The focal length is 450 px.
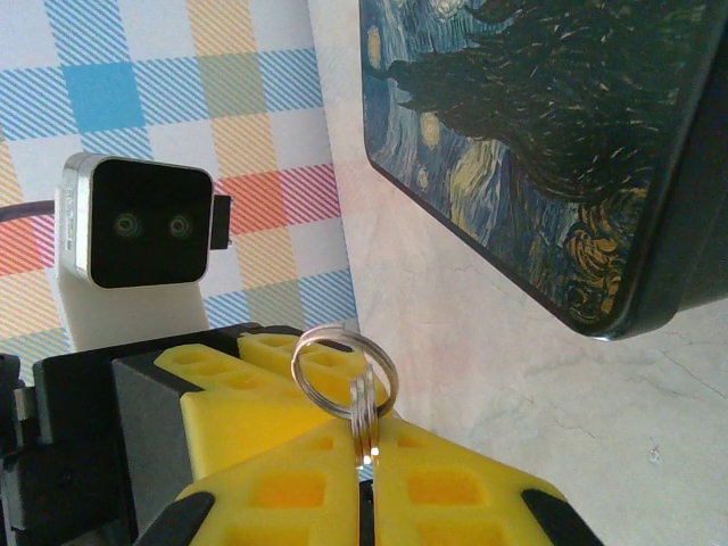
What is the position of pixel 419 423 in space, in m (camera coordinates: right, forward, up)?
(0.071, 0.524, -0.175)

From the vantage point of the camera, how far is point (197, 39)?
63.7 centimetres

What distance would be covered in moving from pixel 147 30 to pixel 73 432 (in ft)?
2.166

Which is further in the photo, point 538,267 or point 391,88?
point 391,88

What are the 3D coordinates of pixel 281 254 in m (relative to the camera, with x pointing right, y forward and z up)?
(-0.124, 0.719, 0.033)

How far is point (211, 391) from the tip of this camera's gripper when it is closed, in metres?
0.039

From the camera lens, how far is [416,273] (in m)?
0.437

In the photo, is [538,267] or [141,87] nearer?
[538,267]

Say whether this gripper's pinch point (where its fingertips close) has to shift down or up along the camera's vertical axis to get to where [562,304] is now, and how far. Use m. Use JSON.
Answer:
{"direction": "up", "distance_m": 0.027}

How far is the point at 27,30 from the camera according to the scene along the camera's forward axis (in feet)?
1.895

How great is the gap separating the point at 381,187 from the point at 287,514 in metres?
0.441

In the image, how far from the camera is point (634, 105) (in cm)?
8.6

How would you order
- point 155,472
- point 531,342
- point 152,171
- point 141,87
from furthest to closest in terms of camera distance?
point 141,87
point 531,342
point 152,171
point 155,472

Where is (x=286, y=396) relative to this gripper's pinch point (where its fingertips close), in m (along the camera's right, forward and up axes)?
(-0.019, 0.013, 0.006)

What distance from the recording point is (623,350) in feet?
0.690

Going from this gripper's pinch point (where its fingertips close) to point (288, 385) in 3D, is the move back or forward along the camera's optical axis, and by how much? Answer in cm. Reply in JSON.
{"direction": "forward", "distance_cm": 2.0}

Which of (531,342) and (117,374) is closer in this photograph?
(117,374)

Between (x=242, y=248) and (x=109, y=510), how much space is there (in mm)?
588

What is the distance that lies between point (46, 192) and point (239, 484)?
69.7 cm

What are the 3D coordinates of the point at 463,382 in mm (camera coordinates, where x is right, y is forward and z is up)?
(91, 387, -94)

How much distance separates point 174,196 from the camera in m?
0.151

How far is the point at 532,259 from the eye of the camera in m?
0.125

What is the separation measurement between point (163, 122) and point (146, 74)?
0.067m

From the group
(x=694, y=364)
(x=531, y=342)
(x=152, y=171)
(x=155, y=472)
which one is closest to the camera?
(x=155, y=472)

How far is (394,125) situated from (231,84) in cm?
54.7

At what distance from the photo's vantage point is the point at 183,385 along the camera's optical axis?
10.8 cm

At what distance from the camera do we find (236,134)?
671mm
